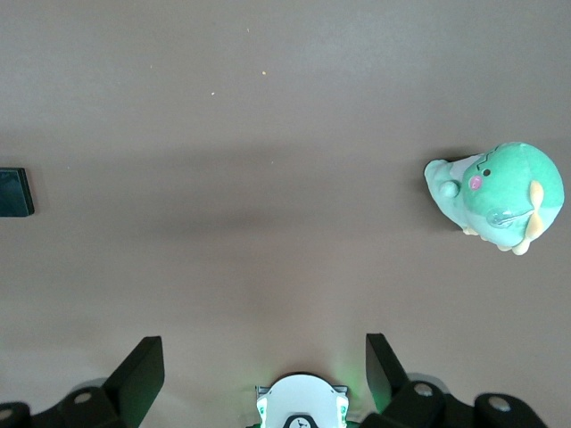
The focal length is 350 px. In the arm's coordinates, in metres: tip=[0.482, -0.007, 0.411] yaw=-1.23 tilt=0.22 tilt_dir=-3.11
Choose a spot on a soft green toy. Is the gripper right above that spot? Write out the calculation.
Soft green toy: at (502, 195)
Where the gripper would land: (295, 169)
Error right in the image ≈ 0.240 m
Error up in the image ≈ 0.003 m
Image right, in the arm's axes = (cos(yaw), sin(yaw)) = (cos(-1.23), sin(-1.23)) = (0.334, -0.942)
Image up, in the arm's axes = (-sin(yaw), cos(yaw)) = (0.942, 0.334)
Move = error right × image right + error up × image up = 0.240 × (0.334, -0.942) + 0.003 × (0.942, 0.334) = (0.083, -0.225) m
New position = tip + move = (0.482, -0.007) + (0.083, -0.225) = (0.565, -0.232) m
Distance to move = √(0.083² + (-0.225)²) = 0.240 m
Lined up (within 0.02 m)? 0.240 ≥ 0.02, so no
